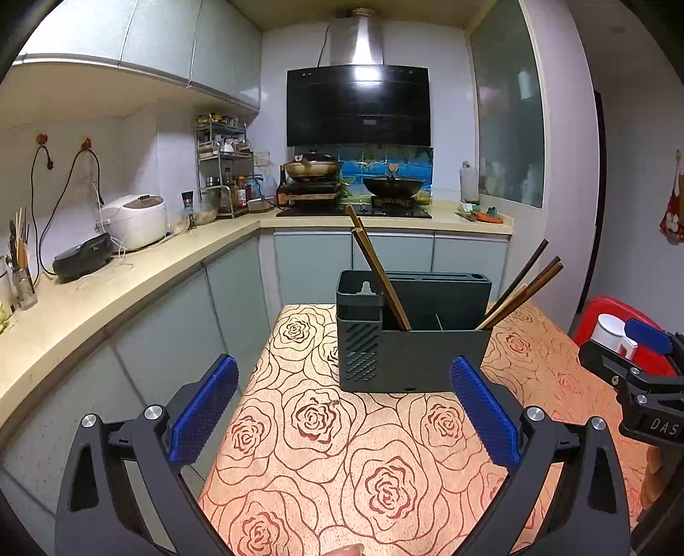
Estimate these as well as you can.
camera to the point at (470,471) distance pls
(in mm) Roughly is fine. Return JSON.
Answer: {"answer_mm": 223}
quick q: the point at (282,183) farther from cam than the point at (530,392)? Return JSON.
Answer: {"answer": true}
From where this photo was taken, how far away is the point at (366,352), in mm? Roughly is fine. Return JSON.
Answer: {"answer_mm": 339}
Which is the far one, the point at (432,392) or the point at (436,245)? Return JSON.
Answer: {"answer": "point at (436,245)"}
